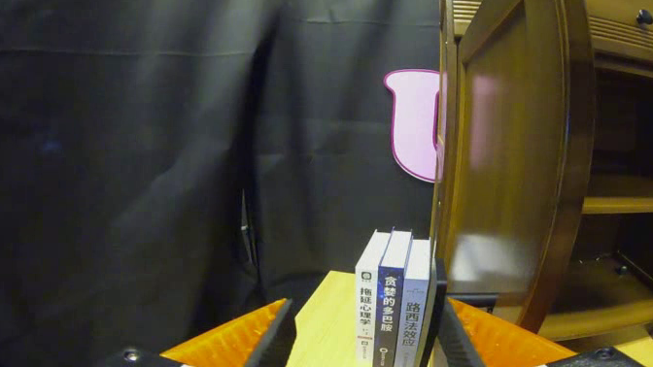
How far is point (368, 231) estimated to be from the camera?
826 mm

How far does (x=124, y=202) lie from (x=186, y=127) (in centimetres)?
16.4

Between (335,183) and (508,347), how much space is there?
2.395ft

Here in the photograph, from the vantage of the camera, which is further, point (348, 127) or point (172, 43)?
point (348, 127)

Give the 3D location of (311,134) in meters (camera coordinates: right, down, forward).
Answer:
(-0.038, -0.134, 0.746)

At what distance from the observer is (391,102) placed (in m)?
0.703

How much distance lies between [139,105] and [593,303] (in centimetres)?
93.5

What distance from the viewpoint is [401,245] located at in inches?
20.72

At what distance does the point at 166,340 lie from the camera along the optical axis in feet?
1.476

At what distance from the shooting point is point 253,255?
2.384ft

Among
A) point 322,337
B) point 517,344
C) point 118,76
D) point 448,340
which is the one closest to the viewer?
point 517,344

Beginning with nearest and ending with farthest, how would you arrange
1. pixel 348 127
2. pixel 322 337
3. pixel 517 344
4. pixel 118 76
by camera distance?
pixel 517 344 → pixel 118 76 → pixel 322 337 → pixel 348 127

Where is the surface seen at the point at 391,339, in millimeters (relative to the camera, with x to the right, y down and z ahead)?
(104, 317, 481)

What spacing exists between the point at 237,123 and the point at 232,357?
20.00 inches

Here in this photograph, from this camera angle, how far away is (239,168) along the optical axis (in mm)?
603

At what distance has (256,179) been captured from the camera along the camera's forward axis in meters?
0.680

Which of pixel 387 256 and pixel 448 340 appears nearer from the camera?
pixel 448 340

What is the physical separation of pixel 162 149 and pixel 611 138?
918 millimetres

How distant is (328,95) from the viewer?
72.3 centimetres

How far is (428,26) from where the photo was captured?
628 millimetres

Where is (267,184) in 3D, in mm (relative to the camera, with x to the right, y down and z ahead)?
(-133, 5, 694)

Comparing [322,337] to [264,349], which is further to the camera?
[322,337]

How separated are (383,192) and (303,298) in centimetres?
41.0
